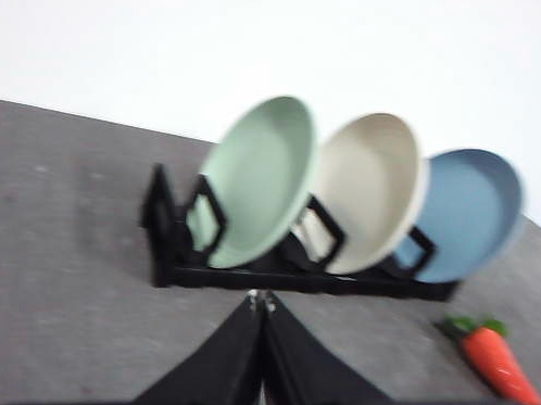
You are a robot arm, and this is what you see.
How far does the rack located at (287, 266) lie from the point of view of this shot?
A. 102.4 cm
B. 58.6 cm

B.

I'd like the distance from the camera to point (116, 13).
A. 72.2 cm
B. 47.8 cm

A.

Measure the straight-line distance from point (116, 13) to the rack located at (287, 266).
A. 44.9 cm
B. 91.0 cm

A.

